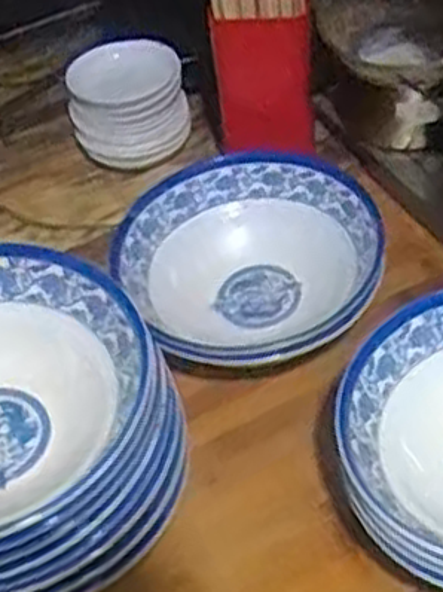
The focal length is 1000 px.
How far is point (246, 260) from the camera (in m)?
0.711
